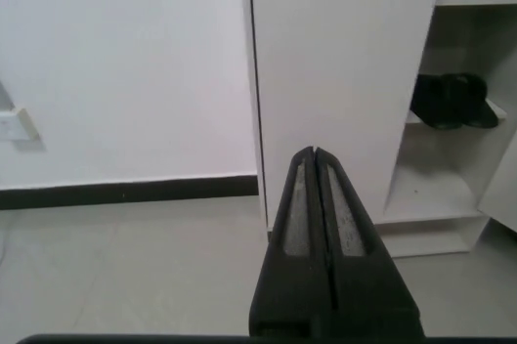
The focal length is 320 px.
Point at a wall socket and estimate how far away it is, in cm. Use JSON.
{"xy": [12, 125], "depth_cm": 64.7}
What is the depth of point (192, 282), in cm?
65.3
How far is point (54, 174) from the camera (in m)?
0.745
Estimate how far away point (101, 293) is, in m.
0.634
